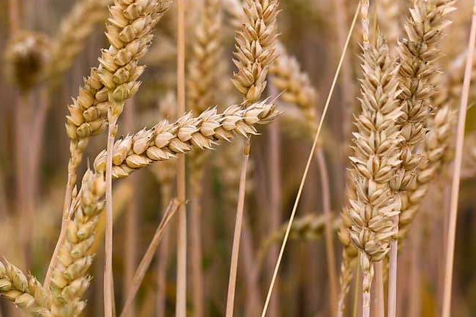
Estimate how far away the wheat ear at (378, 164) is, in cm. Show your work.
Edge pixels: (378, 36), (371, 263)
True span: about 9.8 cm
Apparent span = sqrt((378 - 371)^2 + (263 - 36)^2) = 227 px
Focal length: about 1980 px
Distance from the camera = focal length * true span / apparent span = 1980 * 9.8 / 227 = 85.5 cm
